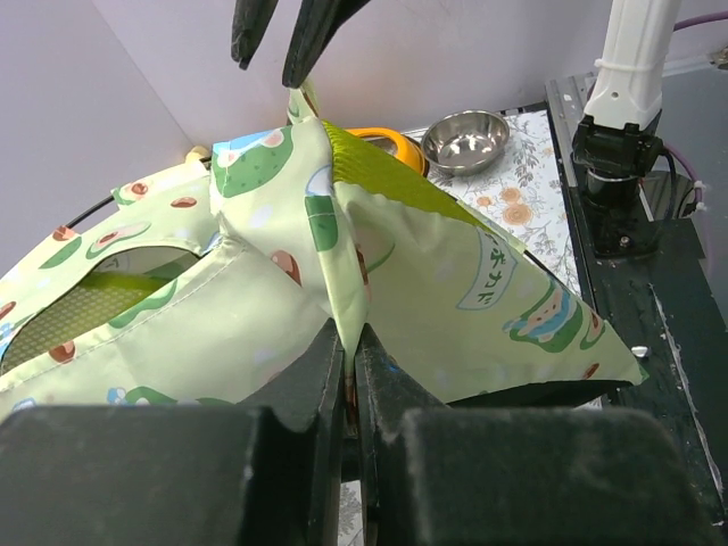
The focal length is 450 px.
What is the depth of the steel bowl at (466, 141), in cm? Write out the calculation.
Physical size ≈ 13.4 cm
Edge pixels: (429, 161), (505, 122)
Apparent size = √((505 − 429)² + (161 − 122)²) = 85 px
Depth = focal length × physical size / apparent size = 450 × 13.4 / 85 = 70.9 cm
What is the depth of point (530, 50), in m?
0.73
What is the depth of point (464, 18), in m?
0.69
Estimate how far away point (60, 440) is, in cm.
3.2
